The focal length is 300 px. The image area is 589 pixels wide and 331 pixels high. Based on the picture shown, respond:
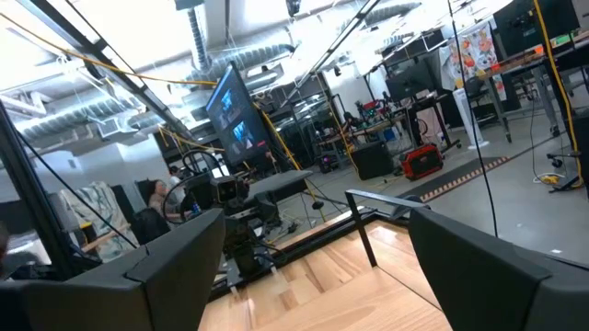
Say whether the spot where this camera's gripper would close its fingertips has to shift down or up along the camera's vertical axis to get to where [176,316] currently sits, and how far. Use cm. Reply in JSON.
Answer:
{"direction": "down", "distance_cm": 1.8}

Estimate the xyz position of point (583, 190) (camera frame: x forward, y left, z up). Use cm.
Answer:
(206.7, -203.3, -16.0)

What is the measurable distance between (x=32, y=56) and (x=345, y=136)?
13.434ft

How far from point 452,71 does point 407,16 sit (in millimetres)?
1513

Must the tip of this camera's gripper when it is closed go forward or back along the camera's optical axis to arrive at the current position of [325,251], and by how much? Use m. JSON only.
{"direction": "forward", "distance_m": 0.648}

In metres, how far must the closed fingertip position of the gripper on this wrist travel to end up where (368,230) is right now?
0.707

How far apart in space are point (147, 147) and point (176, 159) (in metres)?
0.441

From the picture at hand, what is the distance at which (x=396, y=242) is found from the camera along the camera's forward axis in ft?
2.114

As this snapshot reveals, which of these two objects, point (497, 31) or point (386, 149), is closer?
point (497, 31)

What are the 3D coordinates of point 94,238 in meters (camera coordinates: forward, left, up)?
(2.736, 1.831, -0.654)

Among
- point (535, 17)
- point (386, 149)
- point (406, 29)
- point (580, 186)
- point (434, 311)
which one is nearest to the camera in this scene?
point (434, 311)

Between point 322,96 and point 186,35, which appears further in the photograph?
point 322,96

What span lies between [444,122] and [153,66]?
436.0 cm

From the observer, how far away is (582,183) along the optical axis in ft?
7.098

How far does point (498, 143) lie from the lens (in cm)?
388.3

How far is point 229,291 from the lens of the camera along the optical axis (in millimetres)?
738

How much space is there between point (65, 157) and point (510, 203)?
508.4cm

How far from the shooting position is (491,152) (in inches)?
143.68

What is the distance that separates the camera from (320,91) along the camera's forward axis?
5033mm

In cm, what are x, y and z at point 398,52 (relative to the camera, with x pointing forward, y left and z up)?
(475.8, -168.6, 184.1)

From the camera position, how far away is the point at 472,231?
0.082 meters

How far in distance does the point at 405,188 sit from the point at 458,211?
106.9 cm

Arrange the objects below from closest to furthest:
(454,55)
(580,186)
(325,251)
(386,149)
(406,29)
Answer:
(325,251) → (580,186) → (454,55) → (386,149) → (406,29)

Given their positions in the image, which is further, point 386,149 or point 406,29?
point 406,29

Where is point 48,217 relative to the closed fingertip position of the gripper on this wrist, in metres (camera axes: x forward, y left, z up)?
(0.486, 0.502, -0.081)

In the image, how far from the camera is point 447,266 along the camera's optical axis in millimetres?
85

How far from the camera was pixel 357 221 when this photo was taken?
486 mm
